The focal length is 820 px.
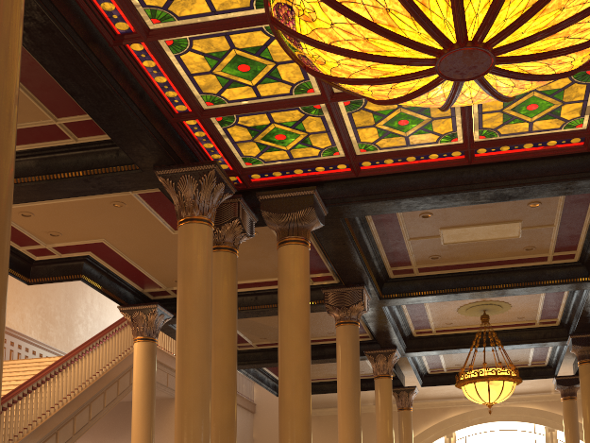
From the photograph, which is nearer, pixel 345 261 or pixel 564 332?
pixel 345 261

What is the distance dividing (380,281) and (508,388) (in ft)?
10.4

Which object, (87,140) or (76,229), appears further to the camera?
(76,229)

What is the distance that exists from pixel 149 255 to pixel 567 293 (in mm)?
6964

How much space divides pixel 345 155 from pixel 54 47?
329 centimetres

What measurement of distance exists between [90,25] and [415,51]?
8.37 ft

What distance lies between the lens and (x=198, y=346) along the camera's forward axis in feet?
26.3

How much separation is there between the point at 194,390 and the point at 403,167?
338 cm

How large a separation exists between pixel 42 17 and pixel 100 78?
32.3 inches

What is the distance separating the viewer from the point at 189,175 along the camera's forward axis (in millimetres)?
8572

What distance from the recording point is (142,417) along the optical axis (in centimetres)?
1238

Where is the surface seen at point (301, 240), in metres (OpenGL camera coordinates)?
(0.07, -0.21, -9.11)

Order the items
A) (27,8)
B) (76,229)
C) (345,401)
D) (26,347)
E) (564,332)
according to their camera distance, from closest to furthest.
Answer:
(27,8), (76,229), (345,401), (564,332), (26,347)

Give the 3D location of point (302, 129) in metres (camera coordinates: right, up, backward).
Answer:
(0.07, 0.89, -8.57)

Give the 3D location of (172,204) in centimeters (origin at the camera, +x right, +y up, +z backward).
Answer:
(-147, 18, -1027)

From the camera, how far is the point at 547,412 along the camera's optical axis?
2276cm

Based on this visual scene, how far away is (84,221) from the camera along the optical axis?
10721 mm

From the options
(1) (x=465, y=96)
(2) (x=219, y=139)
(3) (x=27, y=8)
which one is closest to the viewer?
(3) (x=27, y=8)

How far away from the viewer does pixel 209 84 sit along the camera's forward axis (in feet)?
25.7

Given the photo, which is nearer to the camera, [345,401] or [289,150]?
[289,150]

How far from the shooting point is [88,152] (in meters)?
8.88

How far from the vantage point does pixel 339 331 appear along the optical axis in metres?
12.2

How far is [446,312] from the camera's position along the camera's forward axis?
14.7 meters
